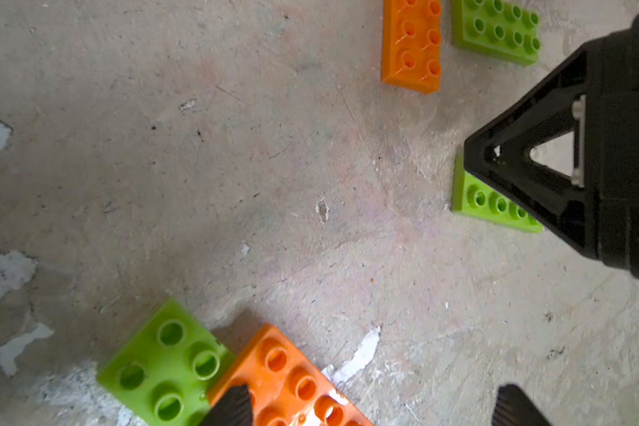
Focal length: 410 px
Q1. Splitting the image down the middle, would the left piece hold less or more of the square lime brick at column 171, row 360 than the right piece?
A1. more

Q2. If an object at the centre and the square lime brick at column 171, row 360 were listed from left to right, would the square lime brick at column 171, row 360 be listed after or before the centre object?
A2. before

